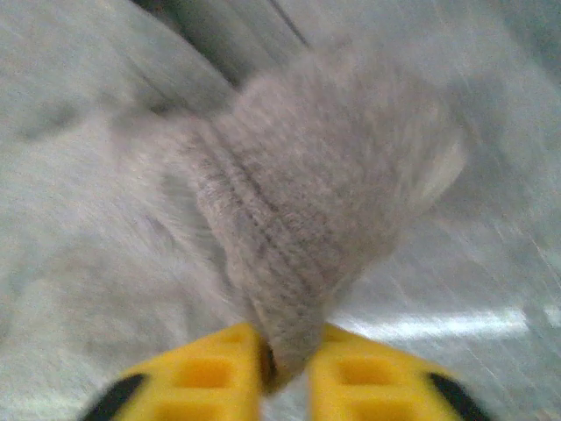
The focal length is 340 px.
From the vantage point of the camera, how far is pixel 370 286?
0.649 ft

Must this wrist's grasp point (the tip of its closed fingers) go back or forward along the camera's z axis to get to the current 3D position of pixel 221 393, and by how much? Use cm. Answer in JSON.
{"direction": "back", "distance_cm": 3.5}

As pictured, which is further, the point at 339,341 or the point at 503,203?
the point at 503,203

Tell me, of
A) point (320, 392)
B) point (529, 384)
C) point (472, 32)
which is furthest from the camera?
point (529, 384)

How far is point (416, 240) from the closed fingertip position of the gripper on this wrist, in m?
0.11

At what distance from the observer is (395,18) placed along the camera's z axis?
157 millimetres

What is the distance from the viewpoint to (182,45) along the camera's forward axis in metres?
0.21

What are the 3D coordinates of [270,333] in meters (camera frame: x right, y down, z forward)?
(-0.003, 0.029, 0.079)

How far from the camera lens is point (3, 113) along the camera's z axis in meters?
0.32

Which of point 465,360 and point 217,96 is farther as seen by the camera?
point 217,96

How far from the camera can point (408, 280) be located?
7.34 inches

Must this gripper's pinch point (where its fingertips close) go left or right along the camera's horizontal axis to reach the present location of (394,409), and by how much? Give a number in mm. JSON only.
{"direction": "right", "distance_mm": 19}

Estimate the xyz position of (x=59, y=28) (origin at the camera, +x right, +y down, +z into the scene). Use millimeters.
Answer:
(-171, -136, 258)

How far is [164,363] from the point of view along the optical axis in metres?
0.07

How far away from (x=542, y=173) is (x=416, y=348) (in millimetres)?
112

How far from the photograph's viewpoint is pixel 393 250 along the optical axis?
0.609ft

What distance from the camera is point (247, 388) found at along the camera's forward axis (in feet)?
0.20

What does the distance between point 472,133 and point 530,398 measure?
0.14 m

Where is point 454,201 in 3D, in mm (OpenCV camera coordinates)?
(83, -3, 166)

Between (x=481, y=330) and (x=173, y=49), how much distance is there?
0.790ft

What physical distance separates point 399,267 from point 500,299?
0.163 ft

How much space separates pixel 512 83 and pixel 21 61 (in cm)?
35.8

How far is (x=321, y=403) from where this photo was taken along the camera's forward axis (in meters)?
0.06

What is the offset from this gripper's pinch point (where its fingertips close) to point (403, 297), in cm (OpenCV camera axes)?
(6.6, 1.5, 9.7)

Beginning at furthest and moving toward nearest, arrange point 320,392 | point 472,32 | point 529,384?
point 529,384 > point 472,32 > point 320,392

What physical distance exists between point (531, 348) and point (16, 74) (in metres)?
0.42

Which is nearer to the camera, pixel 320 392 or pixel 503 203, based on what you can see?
pixel 320 392
